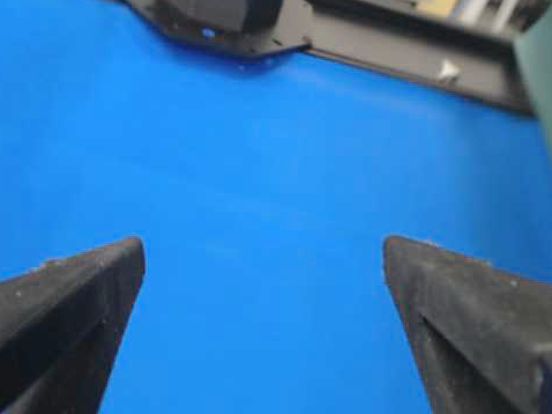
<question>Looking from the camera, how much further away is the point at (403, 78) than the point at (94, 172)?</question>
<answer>Estimated 246 millimeters.</answer>
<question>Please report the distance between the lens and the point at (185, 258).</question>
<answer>Somewhere near 506 millimeters.</answer>
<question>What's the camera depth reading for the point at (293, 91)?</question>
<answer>Estimated at 708 millimeters.</answer>
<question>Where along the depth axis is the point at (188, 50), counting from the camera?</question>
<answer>Roughly 708 millimeters from the viewpoint.</answer>
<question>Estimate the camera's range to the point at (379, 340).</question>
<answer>Depth: 511 millimeters.</answer>
